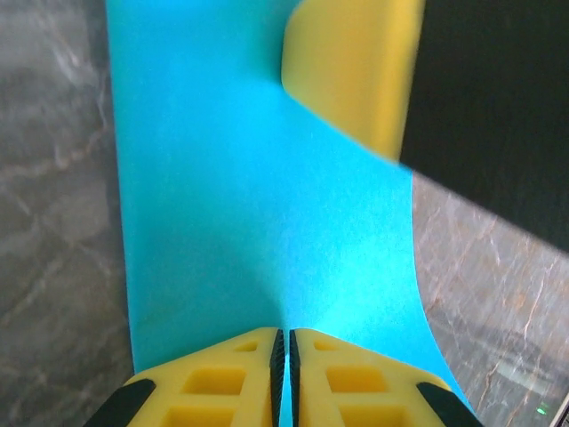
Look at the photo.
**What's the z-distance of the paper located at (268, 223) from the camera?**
About 8.2 cm.

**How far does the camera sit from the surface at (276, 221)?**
About 8.3 cm from the camera.

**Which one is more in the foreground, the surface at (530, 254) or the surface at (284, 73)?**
the surface at (284, 73)

